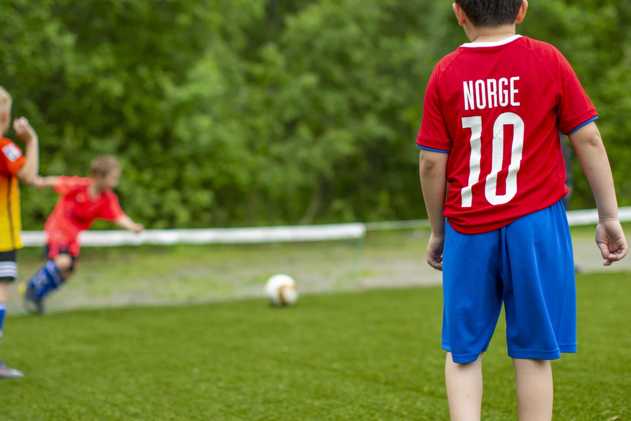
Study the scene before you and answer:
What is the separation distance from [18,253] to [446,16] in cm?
1359

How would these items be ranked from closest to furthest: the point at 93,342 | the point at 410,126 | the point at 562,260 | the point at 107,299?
the point at 562,260 → the point at 93,342 → the point at 107,299 → the point at 410,126

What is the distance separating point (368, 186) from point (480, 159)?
23.2 metres

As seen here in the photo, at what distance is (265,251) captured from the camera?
1214cm

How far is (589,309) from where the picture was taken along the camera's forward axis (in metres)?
6.71

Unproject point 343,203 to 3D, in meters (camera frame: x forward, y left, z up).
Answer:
(24.65, -0.93, 0.22)

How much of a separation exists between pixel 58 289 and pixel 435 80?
24.0 ft

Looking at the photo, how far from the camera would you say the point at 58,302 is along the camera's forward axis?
8856mm

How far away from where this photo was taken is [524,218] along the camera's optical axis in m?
2.38

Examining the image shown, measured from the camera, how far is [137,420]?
12.9 feet

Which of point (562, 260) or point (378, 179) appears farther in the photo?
point (378, 179)

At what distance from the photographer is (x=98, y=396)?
4487 millimetres

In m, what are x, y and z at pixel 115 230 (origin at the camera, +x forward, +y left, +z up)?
(15.14, 3.94, -0.40)

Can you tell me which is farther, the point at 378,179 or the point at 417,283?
the point at 378,179

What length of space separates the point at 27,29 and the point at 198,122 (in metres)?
4.36

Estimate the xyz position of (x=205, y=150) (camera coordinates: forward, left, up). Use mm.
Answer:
(17646, 2551, 1403)

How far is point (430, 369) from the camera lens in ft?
15.8

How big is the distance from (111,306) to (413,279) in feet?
12.9

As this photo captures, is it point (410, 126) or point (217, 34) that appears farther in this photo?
point (410, 126)

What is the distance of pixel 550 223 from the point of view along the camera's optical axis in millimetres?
2386

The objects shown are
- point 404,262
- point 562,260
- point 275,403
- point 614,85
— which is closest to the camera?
point 562,260

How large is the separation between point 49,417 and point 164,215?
13.1 metres

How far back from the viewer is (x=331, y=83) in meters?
22.5
